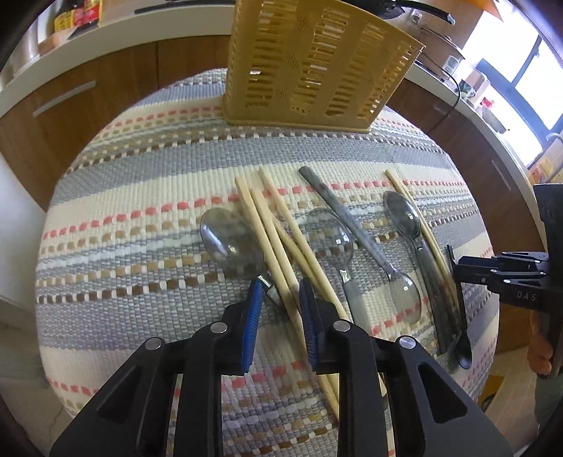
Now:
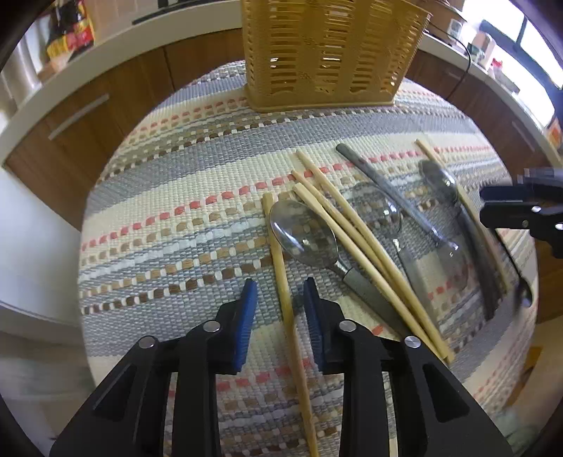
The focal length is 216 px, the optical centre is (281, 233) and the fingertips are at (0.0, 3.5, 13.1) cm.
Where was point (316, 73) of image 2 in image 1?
[294, 91]
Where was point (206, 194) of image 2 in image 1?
[163, 202]
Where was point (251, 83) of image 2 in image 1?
[228, 93]
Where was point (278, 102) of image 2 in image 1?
[251, 116]
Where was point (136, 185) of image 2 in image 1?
[101, 181]
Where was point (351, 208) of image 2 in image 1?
[303, 234]
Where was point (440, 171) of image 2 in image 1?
[405, 204]
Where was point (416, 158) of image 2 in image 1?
[381, 189]
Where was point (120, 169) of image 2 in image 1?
[89, 163]
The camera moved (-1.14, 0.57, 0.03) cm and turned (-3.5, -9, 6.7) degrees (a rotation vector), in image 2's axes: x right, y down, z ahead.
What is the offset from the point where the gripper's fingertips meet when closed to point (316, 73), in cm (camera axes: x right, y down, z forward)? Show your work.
Same point in image 1: (294, 91)
Lens distortion: too large to triangulate
Estimated depth ~ 15.7 cm
Right of the camera ~ 3.2 cm
Down from the camera ~ -14.8 cm
From the fingertips = (right, down, depth) - fingertips = (3.2, -14.8, 15.7) - (0.0, 3.5, 13.1) = (3.2, -18.3, 2.6) cm
Would closing now pinch that exact spot? no
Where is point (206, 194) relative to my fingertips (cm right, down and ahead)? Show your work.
Same point in image 1: (163, 202)
Lens distortion: too large to triangulate
Estimated depth ~ 15.0 cm
Right of the camera ~ -5.5 cm
Down from the camera ~ -2.9 cm
From the fingertips = (right, down, depth) - fingertips = (-5.5, -2.9, 15.0) - (0.0, 3.5, 13.1) = (-5.5, -6.4, 1.9) cm
Would closing now pinch that exact spot? no
